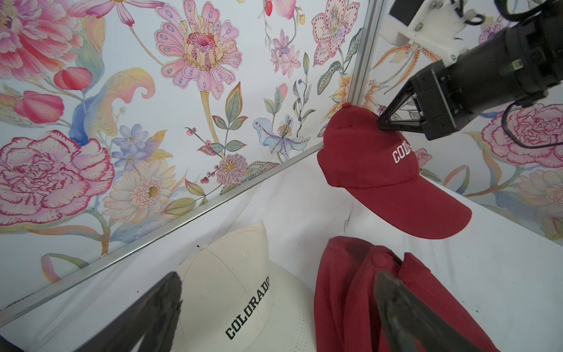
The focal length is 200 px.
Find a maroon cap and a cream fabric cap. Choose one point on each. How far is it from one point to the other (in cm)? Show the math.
Maroon cap: pixel (368, 162), depth ≈ 26.1 cm
Cream fabric cap: pixel (247, 304), depth ≈ 25.1 cm
Difference across the image ≈ 23.2 cm
Depth difference = 26.1 - 25.1 = 1.0 cm
Total distance = sqrt(difference across the image^2 + depth difference^2) = sqrt(23.2^2 + 1.0^2) = 23.2 cm
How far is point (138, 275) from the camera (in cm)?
34.1
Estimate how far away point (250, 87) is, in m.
0.44
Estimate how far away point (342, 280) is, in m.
0.26
